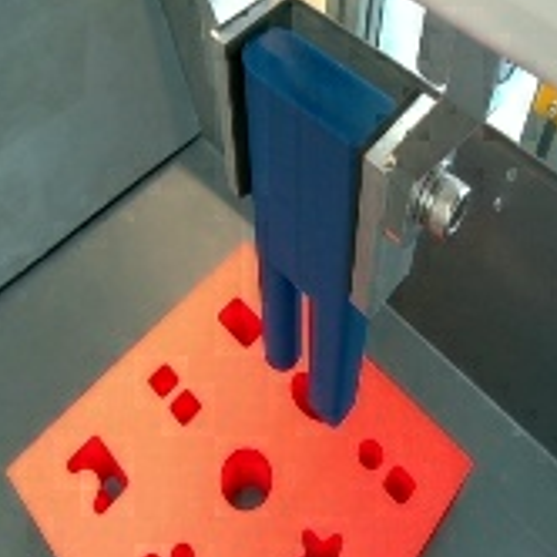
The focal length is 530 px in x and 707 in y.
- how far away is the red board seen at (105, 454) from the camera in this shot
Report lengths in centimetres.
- 37.4 centimetres
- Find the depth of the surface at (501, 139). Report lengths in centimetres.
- 36.8 centimetres
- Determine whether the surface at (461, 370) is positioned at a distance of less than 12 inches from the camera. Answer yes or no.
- No
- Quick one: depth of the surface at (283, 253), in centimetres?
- 15.4 centimetres
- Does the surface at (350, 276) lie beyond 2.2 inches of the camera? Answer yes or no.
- Yes
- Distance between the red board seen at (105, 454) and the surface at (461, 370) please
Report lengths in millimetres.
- 299 millimetres
